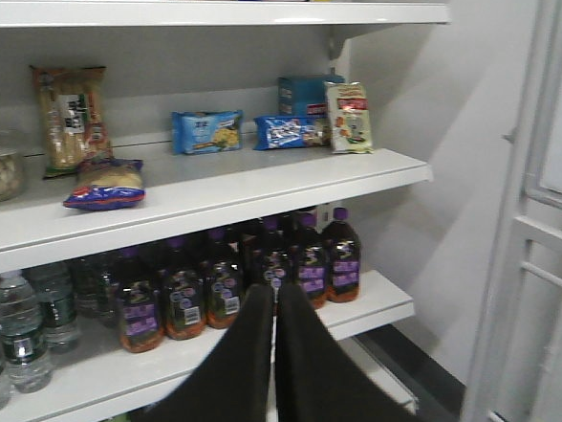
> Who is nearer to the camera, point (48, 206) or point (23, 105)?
point (48, 206)
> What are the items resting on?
They are resting on white shelves.
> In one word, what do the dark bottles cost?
Unknown
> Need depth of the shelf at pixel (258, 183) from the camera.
83.5 cm
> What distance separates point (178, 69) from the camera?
99.4 cm
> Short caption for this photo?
Snacks and bottled drinks on shelves
